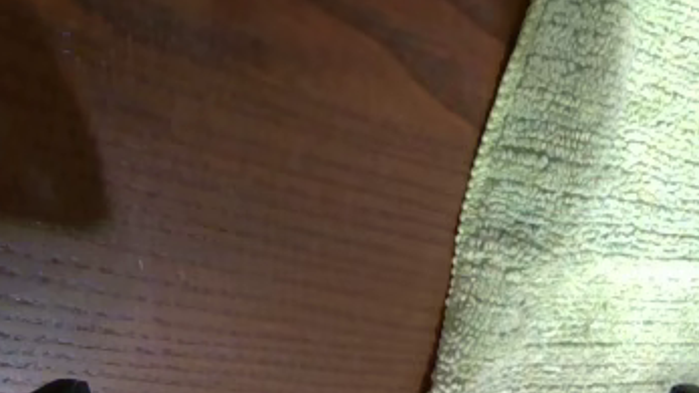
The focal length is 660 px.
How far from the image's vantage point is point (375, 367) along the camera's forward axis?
16.2 centimetres

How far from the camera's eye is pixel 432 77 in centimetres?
14.0

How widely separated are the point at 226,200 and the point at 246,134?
14 mm

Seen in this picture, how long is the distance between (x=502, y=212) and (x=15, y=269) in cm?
10.6

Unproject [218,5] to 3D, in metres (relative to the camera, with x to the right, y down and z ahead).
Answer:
(-0.023, -0.034, 0.116)

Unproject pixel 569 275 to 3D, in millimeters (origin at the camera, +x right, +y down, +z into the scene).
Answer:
(59, 21, 175)

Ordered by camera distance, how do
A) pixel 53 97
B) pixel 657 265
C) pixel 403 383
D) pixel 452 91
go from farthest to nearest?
1. pixel 657 265
2. pixel 403 383
3. pixel 452 91
4. pixel 53 97

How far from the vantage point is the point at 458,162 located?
15.1cm

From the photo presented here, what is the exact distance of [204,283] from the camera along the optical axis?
0.13 m

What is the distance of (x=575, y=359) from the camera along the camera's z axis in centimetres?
18.9

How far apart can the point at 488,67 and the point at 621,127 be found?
0.147 feet

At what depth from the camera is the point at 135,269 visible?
12.6 centimetres

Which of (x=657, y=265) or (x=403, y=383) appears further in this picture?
(x=657, y=265)

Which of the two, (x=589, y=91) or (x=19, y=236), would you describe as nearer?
(x=19, y=236)

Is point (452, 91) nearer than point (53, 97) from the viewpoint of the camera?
No

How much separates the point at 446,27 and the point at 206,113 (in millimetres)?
53

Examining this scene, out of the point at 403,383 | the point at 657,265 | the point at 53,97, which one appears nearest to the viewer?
the point at 53,97

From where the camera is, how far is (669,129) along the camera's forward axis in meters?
0.17

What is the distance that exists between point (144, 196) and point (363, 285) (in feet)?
0.18

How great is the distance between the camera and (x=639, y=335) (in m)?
0.20

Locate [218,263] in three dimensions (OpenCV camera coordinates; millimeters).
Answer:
(-26, 13, 133)

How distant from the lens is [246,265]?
13.6 centimetres

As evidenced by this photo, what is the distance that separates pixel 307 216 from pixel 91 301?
0.04 meters
